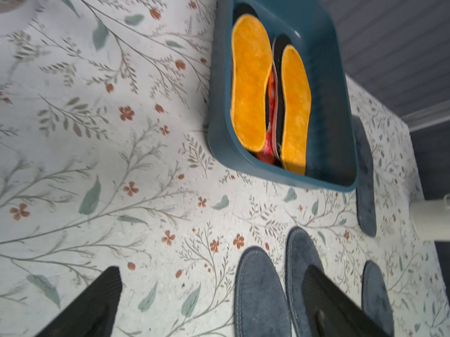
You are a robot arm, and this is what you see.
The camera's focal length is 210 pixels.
I want to know how far the orange-yellow insole at (252, 50) is from the camera. (in mm) Just the number.
313
Across and up/down, how far is the orange-yellow insole at (252, 50) from where the TCP is pointing, in mm? Just the number. Use signs: + is left and down.
[-61, -78]
Suppose you drive the end effector forward by 400 mm. Would you still come up short of the tape roll?
nope
Horizontal alignment with the tape roll requires moving which way, left or right?
left
